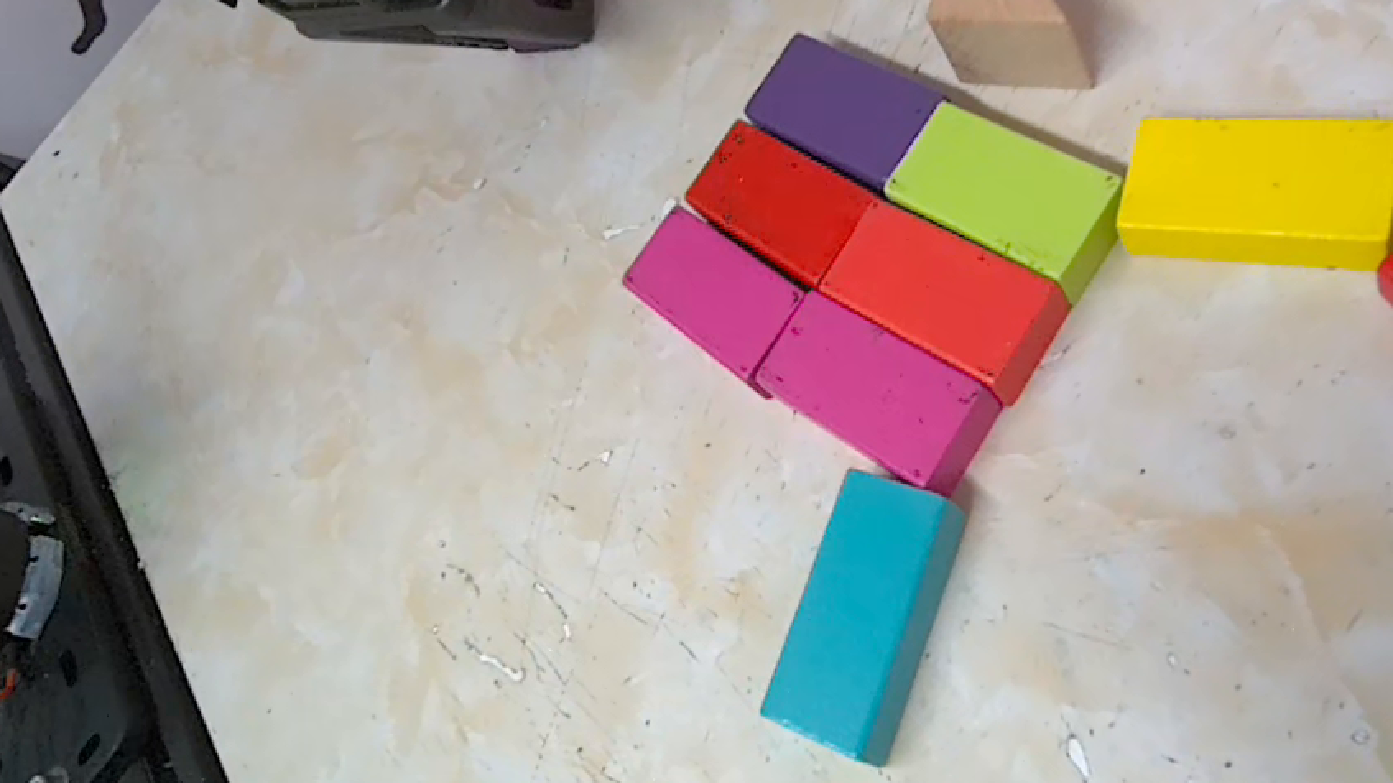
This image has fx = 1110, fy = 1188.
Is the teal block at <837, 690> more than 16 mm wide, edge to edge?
yep
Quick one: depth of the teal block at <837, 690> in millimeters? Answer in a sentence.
The range from the camera to the teal block at <837, 690> is 262 mm.
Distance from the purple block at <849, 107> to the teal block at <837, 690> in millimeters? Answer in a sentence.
The segment joining the teal block at <837, 690> and the purple block at <849, 107> has a length of 157 mm.
